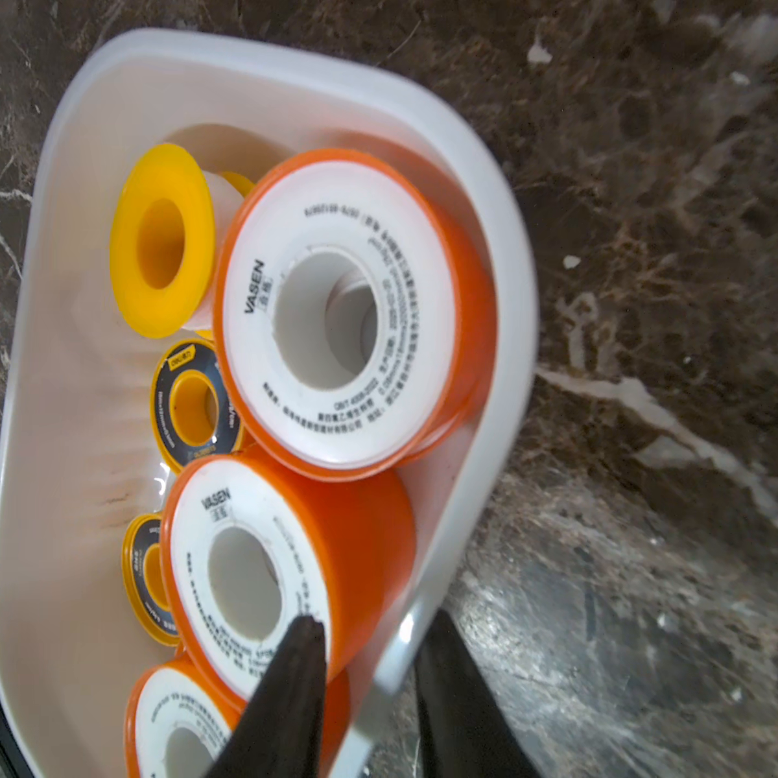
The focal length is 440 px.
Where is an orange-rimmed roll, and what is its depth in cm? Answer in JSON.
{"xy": [338, 414], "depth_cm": 10.5}
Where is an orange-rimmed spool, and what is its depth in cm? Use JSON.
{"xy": [191, 717], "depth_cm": 14.3}
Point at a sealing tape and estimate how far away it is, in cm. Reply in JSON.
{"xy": [178, 203], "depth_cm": 13.5}
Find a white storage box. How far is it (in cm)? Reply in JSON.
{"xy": [243, 101], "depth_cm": 11.6}
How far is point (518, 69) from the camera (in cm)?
13.0
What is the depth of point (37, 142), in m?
0.26
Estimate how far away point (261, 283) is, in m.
0.11
